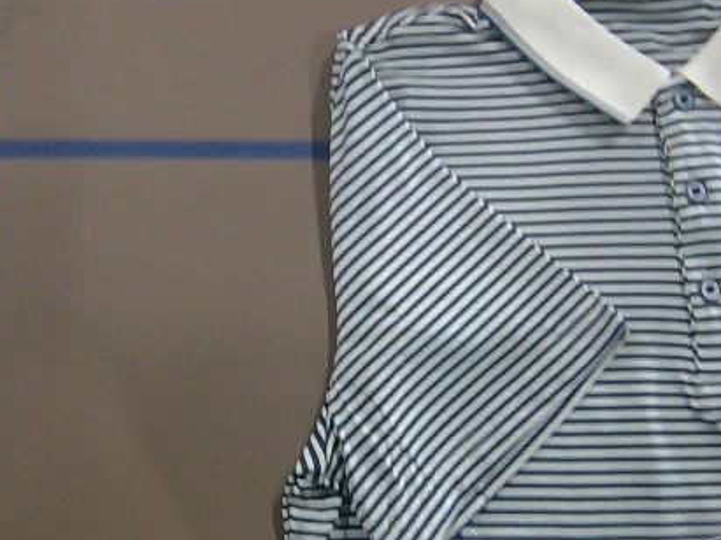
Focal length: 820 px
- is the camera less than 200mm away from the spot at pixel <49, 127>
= no
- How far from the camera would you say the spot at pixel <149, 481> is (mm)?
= 402
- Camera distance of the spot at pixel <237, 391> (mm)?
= 414
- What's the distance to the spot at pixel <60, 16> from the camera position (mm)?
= 445
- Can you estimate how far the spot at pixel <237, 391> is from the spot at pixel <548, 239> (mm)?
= 179
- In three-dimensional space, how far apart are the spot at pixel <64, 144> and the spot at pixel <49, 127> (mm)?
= 13
